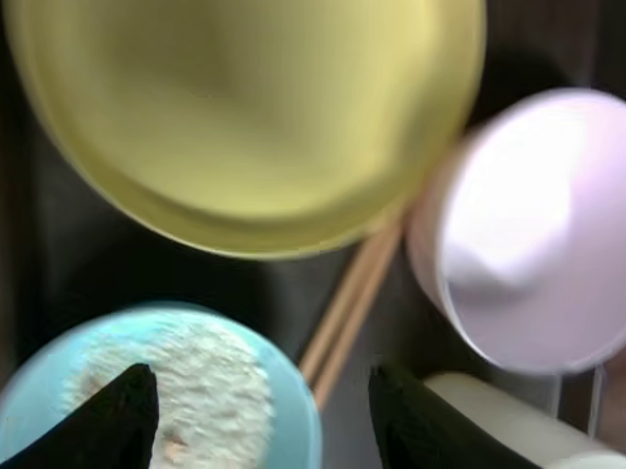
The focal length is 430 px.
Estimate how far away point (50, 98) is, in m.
0.16
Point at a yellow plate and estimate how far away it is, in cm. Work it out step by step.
Location: (252, 117)
Edges: (47, 128), (457, 128)
Apparent size = 457 − 47 = 410 px
Physical size ≈ 16.8 cm
Depth = focal length × physical size ÷ apparent size = 430 × 16.8 ÷ 410 = 17.6 cm
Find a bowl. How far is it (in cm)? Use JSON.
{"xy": [26, 412], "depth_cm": 16.4}
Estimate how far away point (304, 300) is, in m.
0.21
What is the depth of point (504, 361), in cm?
17.9
